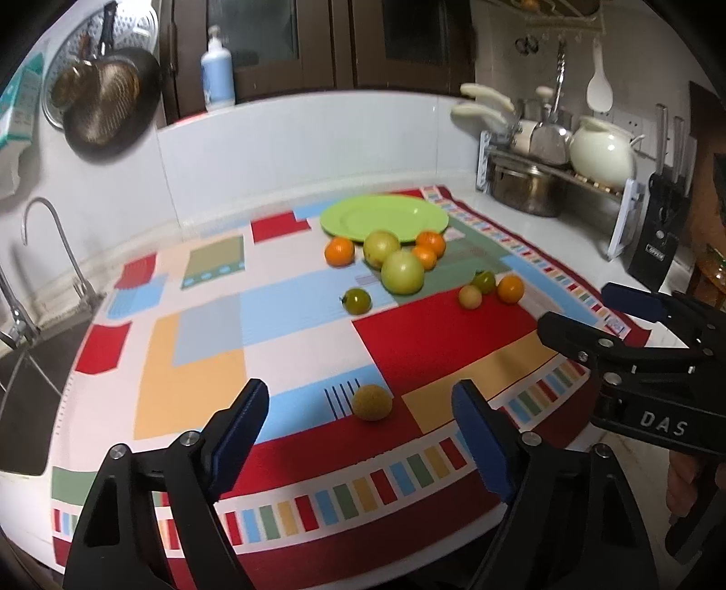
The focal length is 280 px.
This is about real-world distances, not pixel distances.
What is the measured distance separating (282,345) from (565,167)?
0.621m

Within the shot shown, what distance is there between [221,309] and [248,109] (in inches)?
14.66

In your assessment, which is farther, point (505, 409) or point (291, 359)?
point (291, 359)

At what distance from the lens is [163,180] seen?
0.391 metres

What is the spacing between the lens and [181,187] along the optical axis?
41.7cm

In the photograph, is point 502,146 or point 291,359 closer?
point 291,359

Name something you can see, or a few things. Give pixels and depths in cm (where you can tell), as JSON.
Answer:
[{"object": "yellowish fruit", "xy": [372, 401], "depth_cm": 18.9}, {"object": "sink", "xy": [27, 386]}, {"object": "green plate", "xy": [384, 217], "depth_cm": 48.7}, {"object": "knife block", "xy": [660, 236]}, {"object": "small yellow fruit", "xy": [469, 297], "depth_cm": 27.6}, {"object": "patchwork cloth", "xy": [299, 317], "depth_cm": 29.3}]

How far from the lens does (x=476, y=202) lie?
57.6 cm

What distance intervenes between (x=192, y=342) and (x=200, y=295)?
0.094 metres

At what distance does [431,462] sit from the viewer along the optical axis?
0.550ft

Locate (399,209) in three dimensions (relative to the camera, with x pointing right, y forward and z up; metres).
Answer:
(0.075, 0.512, 0.190)

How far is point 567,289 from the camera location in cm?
30.9

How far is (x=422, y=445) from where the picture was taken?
17.8cm

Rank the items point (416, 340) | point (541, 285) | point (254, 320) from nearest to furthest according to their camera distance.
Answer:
point (416, 340) → point (254, 320) → point (541, 285)

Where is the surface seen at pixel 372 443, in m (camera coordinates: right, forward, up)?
(0.009, 0.183, -0.097)

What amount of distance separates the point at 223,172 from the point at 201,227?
0.382ft

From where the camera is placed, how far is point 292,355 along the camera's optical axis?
0.825 ft

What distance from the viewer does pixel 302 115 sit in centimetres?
43.0
